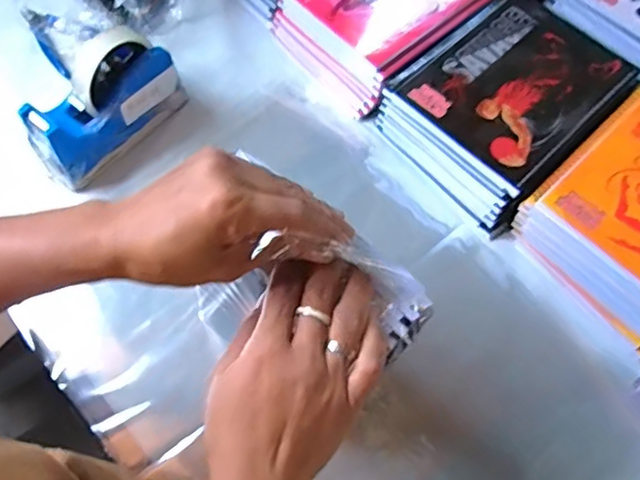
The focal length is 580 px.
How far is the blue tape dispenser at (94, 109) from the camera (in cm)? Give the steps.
Edges: (37, 155), (164, 49)
Actual span ≈ 16.3 cm
Span in pixels = √((164 − 37)² + (155 − 49)²) = 165 px
Distance = focal length × actual span ÷ span in pixels = 580 × 16.3 ÷ 165 = 57.3 cm
